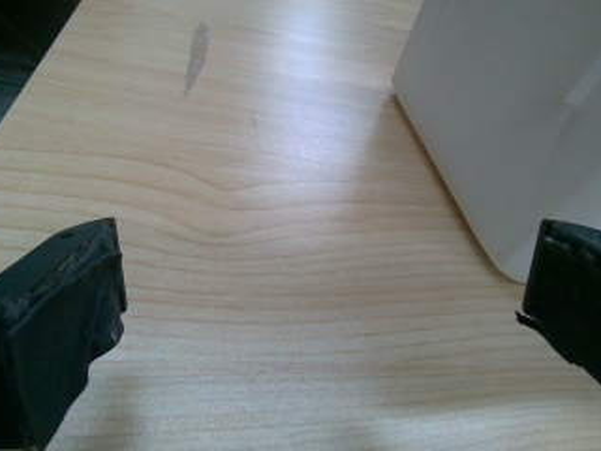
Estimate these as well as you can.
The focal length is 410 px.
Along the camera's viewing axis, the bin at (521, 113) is 15.4 cm out.
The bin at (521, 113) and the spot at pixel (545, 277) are 9.0 cm apart.
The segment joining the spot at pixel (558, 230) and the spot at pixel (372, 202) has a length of 10.2 cm.
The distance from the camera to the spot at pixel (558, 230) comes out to 8.4 cm.
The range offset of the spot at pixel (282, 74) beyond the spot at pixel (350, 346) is 11.1 cm.
